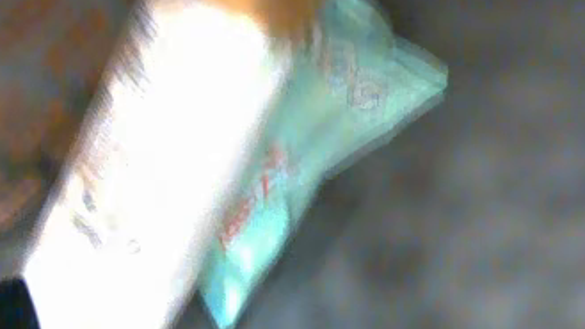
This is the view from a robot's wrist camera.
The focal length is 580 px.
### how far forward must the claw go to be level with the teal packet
Approx. 15.3 cm.

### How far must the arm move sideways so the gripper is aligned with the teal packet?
Right by 1.7 cm.

